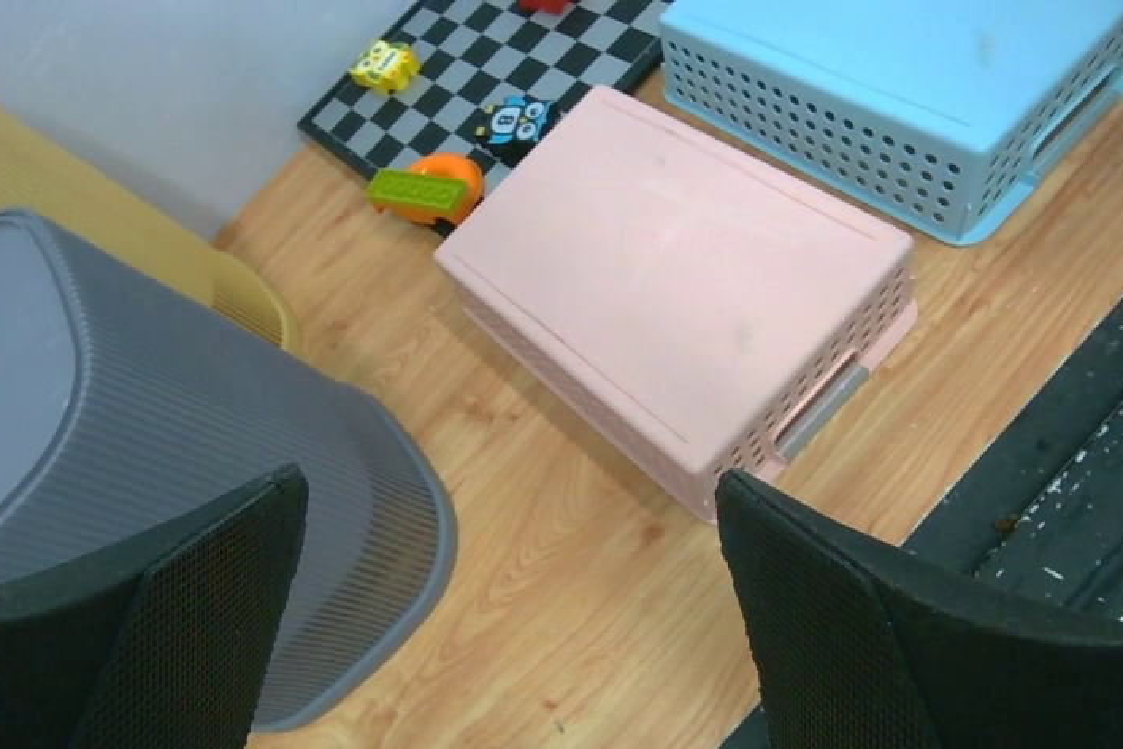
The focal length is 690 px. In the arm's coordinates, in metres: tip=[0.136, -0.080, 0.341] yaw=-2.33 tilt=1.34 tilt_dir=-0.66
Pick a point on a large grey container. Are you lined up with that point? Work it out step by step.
Large grey container: pixel (57, 405)
Spot straight below the gripper: (710, 635)
Offset right in the picture: about -0.211 m
Offset up in the picture: about 0.061 m
Picture right, in the arm's axes = (cos(yaw), sin(yaw)) = (cos(-2.33), sin(-2.33)) = (-0.688, -0.725)
Picture up, in the arm's axes = (-sin(yaw), cos(yaw)) = (0.725, -0.688)
Move = offset right * picture right + offset up * picture up = -0.211 * (-0.688, -0.725) + 0.061 * (0.725, -0.688) = (0.189, 0.111) m
Target = tip + move = (0.136, -0.080) + (0.189, 0.111) = (0.325, 0.031) m
Length of the move = sqrt(0.189^2 + 0.111^2) = 0.219 m
Lined up (within 0.02 m)? 0.219 >= 0.02, so no
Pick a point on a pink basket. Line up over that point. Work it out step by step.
Pink basket: pixel (684, 284)
Spot straight below the gripper: (710, 635)
Offset right in the picture: about 0.015 m (measured in the arm's xy plane; from this camera angle, the point appears left of the landing spot)
Offset up in the picture: about 0.202 m
Picture right, in the arm's axes = (cos(yaw), sin(yaw)) = (cos(-2.33), sin(-2.33)) = (-0.688, -0.725)
Picture up, in the arm's axes = (-sin(yaw), cos(yaw)) = (0.725, -0.688)
Move = offset right * picture right + offset up * picture up = 0.015 * (-0.688, -0.725) + 0.202 * (0.725, -0.688) = (0.136, -0.150) m
Target = tip + move = (0.136, -0.080) + (0.136, -0.150) = (0.272, -0.230) m
Length of the move = sqrt(0.136^2 + (-0.150)^2) = 0.202 m
Already lined up (within 0.02 m)? 0.202 >= 0.02, so no
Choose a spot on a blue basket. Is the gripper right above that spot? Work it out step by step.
Blue basket: pixel (922, 102)
Spot straight below the gripper: (710, 635)
Offset right in the picture: about 0.171 m
Offset up in the picture: about 0.300 m
Picture right, in the arm's axes = (cos(yaw), sin(yaw)) = (cos(-2.33), sin(-2.33)) = (-0.688, -0.725)
Picture up, in the arm's axes = (-sin(yaw), cos(yaw)) = (0.725, -0.688)
Move = offset right * picture right + offset up * picture up = 0.171 * (-0.688, -0.725) + 0.300 * (0.725, -0.688) = (0.100, -0.330) m
Target = tip + move = (0.136, -0.080) + (0.100, -0.330) = (0.236, -0.410) m
Length of the move = sqrt(0.100^2 + (-0.330)^2) = 0.345 m
Lined up (within 0.02 m)? 0.345 >= 0.02, so no
